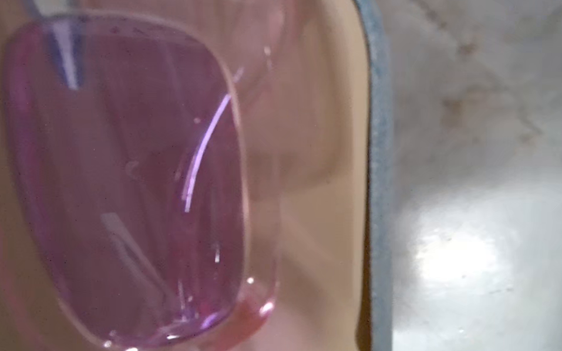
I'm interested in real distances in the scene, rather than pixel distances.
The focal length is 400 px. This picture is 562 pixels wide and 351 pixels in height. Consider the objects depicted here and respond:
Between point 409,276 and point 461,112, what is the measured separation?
56mm

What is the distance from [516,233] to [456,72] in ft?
0.170

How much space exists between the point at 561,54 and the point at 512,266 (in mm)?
63

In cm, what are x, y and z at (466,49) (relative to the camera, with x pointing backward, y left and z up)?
(-10.1, -5.1, 3.3)

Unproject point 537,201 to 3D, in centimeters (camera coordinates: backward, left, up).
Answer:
(-10.6, -7.8, -0.7)

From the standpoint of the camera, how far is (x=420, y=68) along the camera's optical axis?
10.8cm

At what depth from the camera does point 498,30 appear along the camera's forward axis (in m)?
0.097

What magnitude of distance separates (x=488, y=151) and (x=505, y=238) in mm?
28

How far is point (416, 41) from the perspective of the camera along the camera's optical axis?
106mm

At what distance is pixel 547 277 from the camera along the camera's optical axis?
0.369ft

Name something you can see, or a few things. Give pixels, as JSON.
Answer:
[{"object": "blue glasses case", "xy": [377, 139]}]

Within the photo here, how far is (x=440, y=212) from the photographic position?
120mm

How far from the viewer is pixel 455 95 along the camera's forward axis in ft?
0.349

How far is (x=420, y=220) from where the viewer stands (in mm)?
123

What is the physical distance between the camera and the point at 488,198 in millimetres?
112
